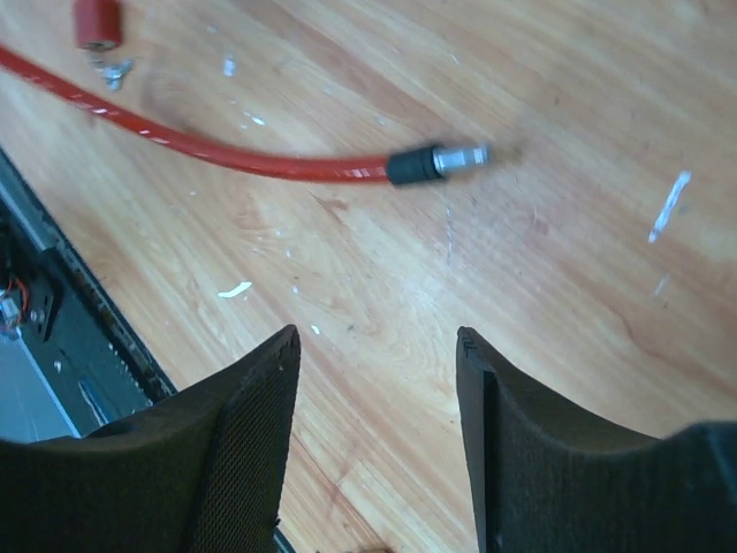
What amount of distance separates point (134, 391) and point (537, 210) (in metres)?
0.365

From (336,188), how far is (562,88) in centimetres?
12.2

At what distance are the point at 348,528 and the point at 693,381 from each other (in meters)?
0.207

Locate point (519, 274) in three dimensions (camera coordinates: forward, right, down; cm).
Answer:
(20.9, 6.5, -0.1)

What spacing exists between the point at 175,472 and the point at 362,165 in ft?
0.668

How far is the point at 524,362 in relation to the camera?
21.2 cm

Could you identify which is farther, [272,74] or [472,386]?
[272,74]

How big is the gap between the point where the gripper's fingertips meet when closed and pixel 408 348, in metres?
0.103

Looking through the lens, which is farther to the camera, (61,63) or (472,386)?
(61,63)

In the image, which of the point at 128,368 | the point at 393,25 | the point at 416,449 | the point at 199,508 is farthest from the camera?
the point at 128,368

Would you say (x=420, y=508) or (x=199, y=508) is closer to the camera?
(x=199, y=508)

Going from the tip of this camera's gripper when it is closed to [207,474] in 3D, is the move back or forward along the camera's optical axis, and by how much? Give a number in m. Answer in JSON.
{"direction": "back", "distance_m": 0.074}

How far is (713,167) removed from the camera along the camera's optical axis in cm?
16.2

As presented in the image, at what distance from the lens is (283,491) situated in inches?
12.69

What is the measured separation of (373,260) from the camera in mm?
255

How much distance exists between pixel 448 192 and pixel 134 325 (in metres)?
0.301

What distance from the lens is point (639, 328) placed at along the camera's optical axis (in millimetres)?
183

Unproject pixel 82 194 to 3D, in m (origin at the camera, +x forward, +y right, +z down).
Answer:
(0.434, -0.242, -0.070)

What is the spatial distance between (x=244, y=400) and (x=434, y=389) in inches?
6.40

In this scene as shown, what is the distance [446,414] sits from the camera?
24.0 centimetres

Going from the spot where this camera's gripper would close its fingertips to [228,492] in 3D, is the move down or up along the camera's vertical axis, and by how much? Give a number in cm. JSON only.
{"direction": "down", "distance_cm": 1.7}

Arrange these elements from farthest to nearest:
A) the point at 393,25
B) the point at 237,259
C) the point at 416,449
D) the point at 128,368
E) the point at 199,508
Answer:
the point at 128,368, the point at 237,259, the point at 416,449, the point at 393,25, the point at 199,508

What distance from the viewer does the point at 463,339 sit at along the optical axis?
0.137m

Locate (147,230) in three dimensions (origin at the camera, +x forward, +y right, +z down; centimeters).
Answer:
(37.9, -16.4, -3.4)

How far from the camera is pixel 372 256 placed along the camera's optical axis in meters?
0.255

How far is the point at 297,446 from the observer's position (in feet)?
1.011

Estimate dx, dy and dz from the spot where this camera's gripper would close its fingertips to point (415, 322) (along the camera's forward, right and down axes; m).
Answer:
(0.095, 0.020, 0.004)
